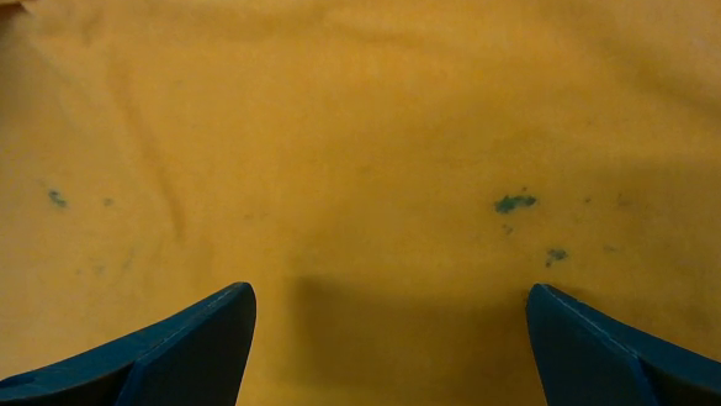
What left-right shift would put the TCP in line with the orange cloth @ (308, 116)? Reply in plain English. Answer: To be in line with the orange cloth @ (308, 116), the fingertips should slide 0.027 m left.
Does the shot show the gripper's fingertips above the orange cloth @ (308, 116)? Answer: No.
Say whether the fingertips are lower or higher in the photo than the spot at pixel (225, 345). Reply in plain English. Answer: In the photo, the fingertips appear higher than the spot at pixel (225, 345).
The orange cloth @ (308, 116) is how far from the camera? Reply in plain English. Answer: The estimated depth of the orange cloth @ (308, 116) from the camera is 0.173 m.
